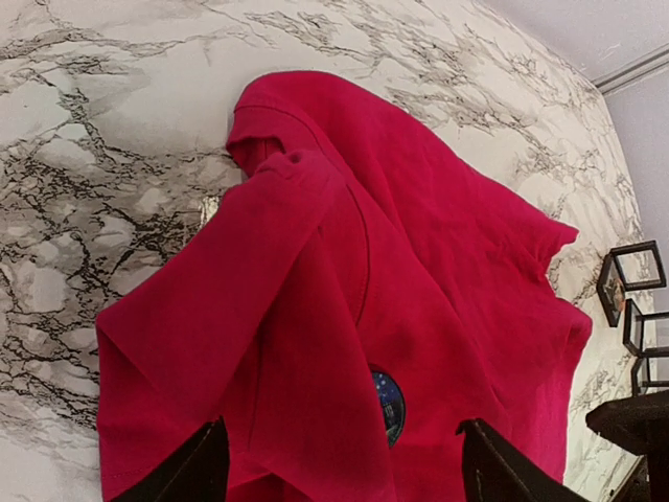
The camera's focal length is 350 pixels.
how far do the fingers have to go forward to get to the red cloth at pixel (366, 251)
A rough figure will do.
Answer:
Approx. 3 in.
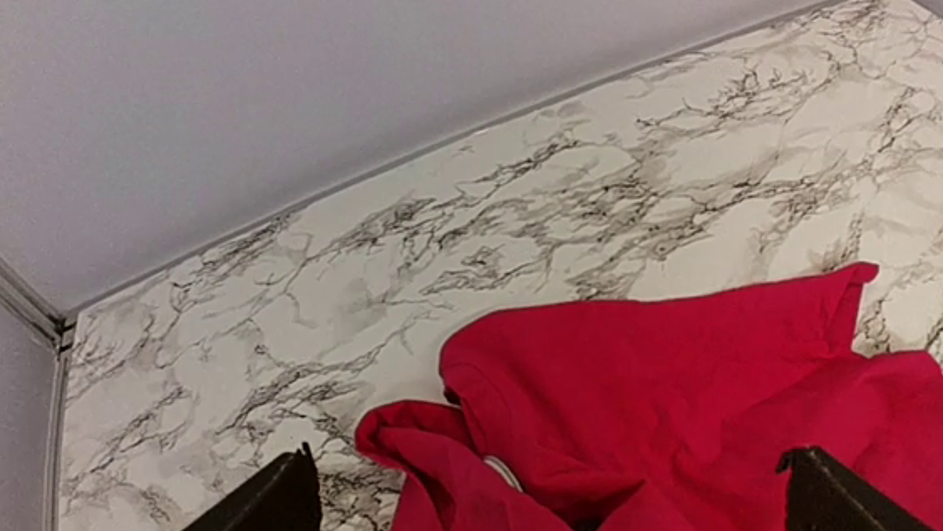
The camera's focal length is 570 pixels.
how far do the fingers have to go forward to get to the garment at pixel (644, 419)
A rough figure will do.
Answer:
Approx. 7 in.
